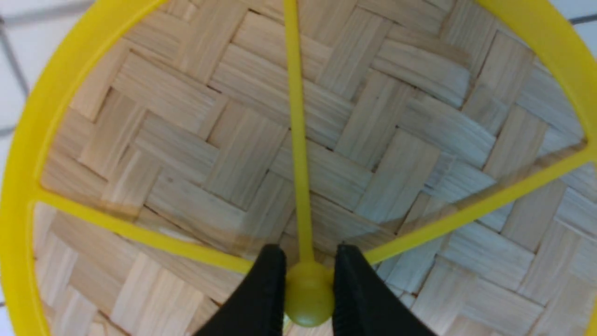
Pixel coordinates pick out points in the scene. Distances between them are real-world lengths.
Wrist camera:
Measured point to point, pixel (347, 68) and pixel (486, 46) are 0.040 m apart.
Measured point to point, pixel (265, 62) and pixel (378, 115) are 0.044 m apart.
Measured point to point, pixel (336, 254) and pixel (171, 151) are 0.066 m apart.
